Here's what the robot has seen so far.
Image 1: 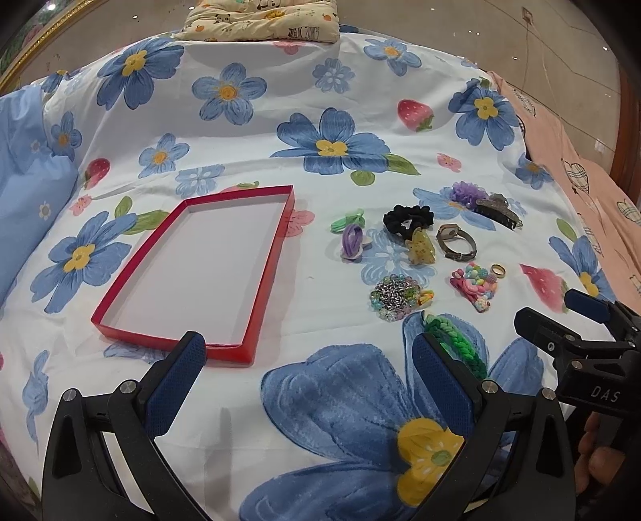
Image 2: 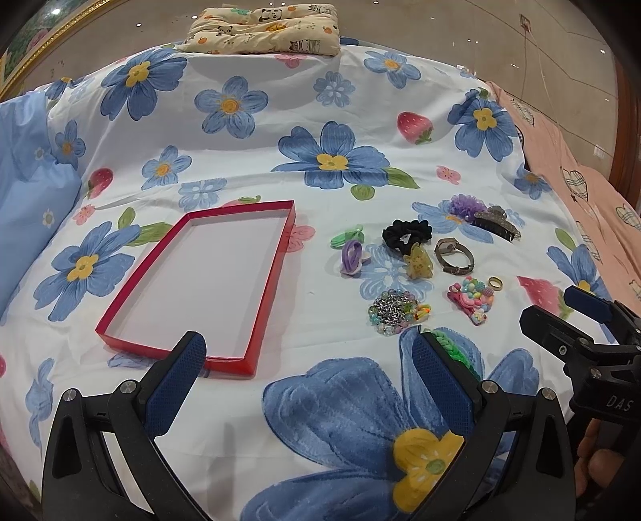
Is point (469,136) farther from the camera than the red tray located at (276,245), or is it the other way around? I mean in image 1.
point (469,136)
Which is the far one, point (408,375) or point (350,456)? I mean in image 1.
point (408,375)
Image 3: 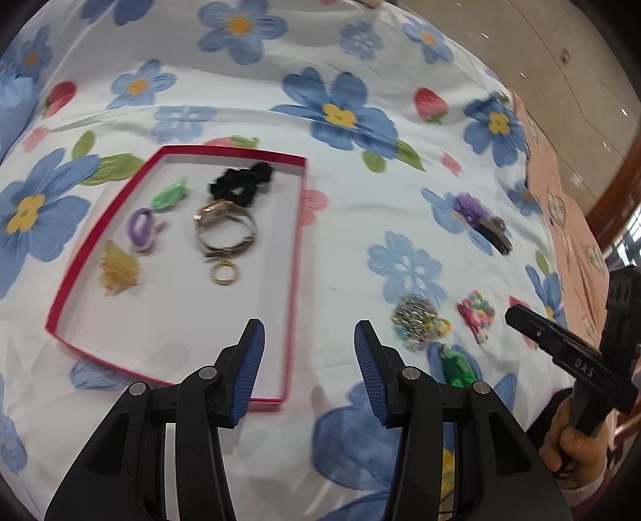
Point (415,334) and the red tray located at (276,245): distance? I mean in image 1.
about 7.0 in
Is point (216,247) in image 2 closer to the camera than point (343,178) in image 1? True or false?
true
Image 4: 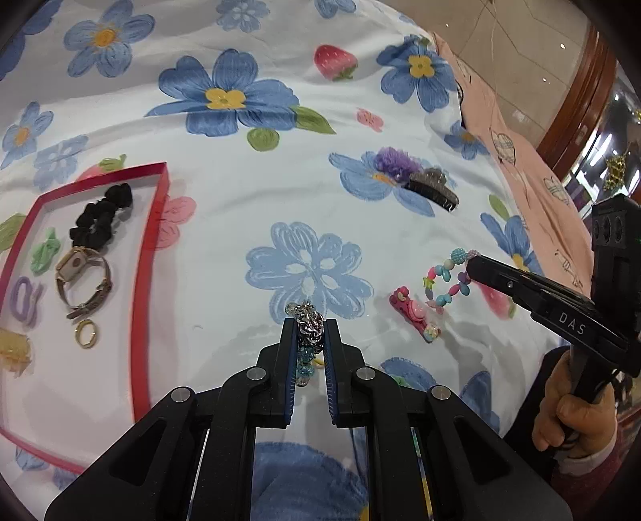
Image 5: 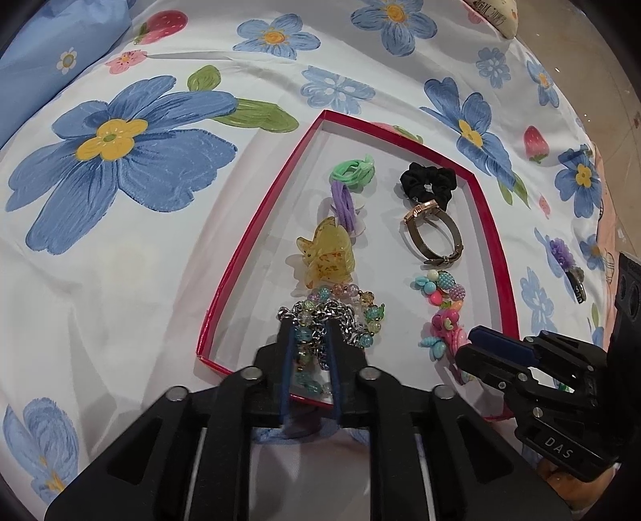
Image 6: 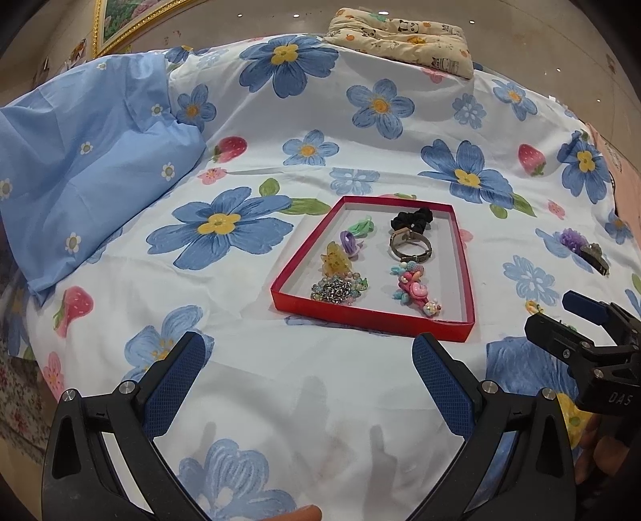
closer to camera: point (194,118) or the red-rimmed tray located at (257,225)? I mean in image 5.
the red-rimmed tray located at (257,225)
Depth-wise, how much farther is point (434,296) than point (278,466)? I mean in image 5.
about 3.4 in
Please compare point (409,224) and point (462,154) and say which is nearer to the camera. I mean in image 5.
point (409,224)
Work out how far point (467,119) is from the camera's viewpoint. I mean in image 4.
about 18.4 in
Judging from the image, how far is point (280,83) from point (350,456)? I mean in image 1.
about 27.3 in
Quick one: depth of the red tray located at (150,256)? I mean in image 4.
about 6.8 in
